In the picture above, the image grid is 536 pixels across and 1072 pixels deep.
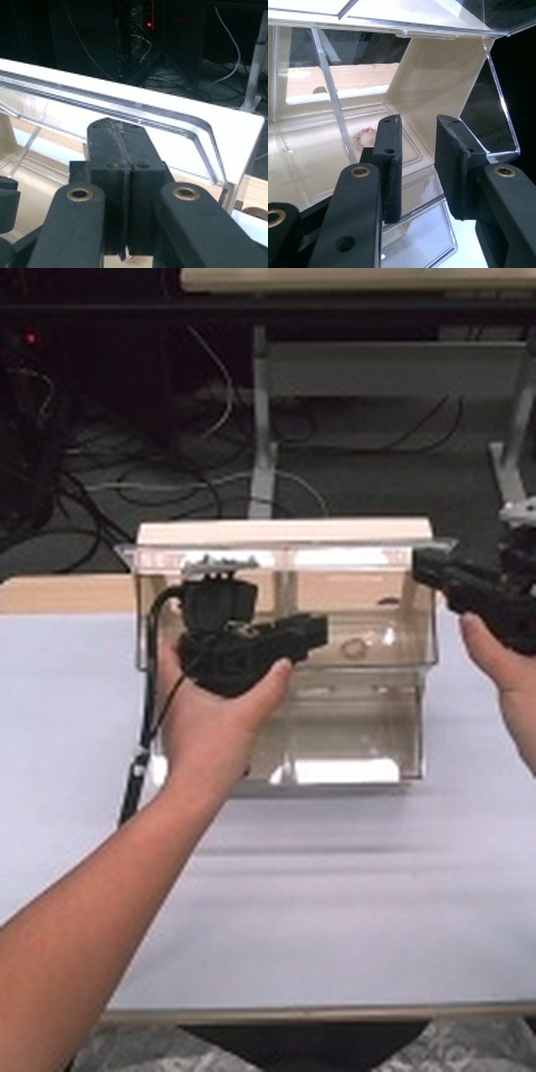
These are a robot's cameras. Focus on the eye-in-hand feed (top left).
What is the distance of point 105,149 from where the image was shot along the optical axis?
0.299 feet

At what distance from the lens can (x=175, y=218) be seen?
0.066 meters

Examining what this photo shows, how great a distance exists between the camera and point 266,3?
3.024 feet

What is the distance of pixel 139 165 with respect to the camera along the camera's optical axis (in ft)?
0.276

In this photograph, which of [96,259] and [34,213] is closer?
[96,259]

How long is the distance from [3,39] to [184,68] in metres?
1.062

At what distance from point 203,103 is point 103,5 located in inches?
51.36

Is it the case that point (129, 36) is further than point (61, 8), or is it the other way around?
point (129, 36)

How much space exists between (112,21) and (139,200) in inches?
56.94

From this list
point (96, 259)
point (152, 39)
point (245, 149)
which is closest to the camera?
point (96, 259)

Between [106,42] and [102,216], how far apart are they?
150.0 centimetres

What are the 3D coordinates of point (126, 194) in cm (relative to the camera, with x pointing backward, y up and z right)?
(-8.1, -1.5, -0.2)

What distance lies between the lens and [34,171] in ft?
1.118

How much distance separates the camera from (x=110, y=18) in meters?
1.413

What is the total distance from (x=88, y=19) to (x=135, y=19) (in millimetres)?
480

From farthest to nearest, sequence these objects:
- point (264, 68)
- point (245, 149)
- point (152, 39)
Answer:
point (152, 39) > point (264, 68) > point (245, 149)

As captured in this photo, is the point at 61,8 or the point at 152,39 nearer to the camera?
the point at 61,8

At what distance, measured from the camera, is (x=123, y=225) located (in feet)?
0.269

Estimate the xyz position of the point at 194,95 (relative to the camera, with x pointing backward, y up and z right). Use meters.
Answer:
(-1.878, 0.225, 0.340)

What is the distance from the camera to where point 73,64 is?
1.592 meters

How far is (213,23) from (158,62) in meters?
0.374

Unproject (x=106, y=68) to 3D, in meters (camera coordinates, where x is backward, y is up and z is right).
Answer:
(-1.577, 0.328, -0.142)

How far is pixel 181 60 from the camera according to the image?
186.2 centimetres
